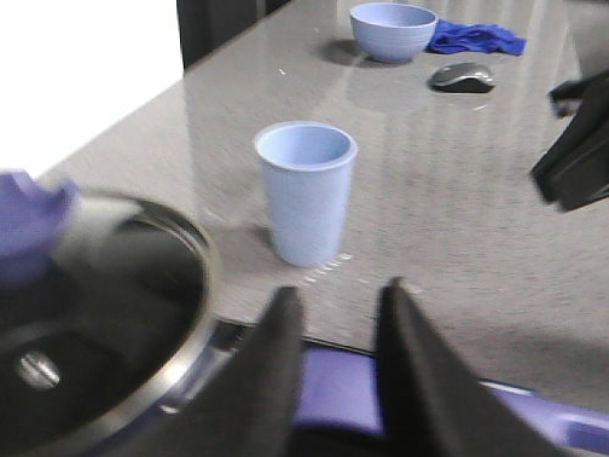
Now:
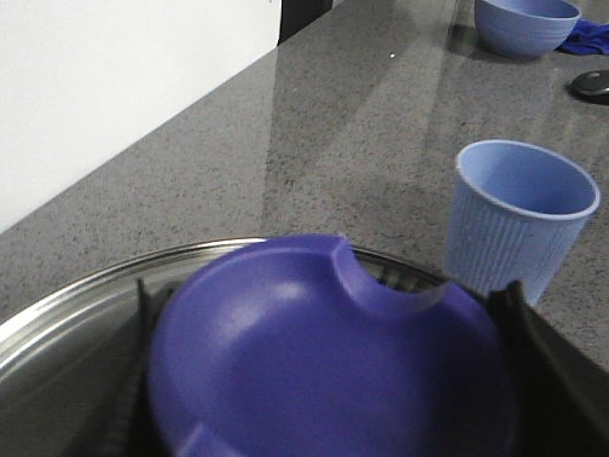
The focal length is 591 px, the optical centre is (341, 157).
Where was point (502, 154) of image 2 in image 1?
[303, 133]
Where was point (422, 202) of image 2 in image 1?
hidden
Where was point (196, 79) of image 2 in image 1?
[102, 109]
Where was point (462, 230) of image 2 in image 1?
[271, 189]
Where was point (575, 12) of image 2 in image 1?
[432, 18]
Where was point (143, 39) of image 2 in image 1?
[44, 82]
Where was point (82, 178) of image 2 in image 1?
hidden
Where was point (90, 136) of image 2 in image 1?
[7, 160]
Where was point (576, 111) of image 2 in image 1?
[430, 100]
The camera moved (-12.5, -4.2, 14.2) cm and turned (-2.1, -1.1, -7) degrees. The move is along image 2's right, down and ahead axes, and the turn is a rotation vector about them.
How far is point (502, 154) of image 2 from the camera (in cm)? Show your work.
Same point in image 1: (303, 133)
Lens distortion: small
Corrected for the turn = (303, 133) rotated by (2.1, 1.1, 7) degrees = (319, 108)
Disparity in x = 319 - 502 = -183 px
Pixels from centre = 319 - 341 = -22 px
Depth = (focal length * move right - pixels from centre * move ahead) / disparity = (591 * (-12.5) - (-22) * 14.2) / (-183) = (-7387.5 - (-312.4)) / (-183) = -7075.1 / (-183) = 38.7 cm
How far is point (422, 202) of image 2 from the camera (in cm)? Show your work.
Same point in image 1: hidden, so can't triangulate
Depth ≈ 49.9 cm
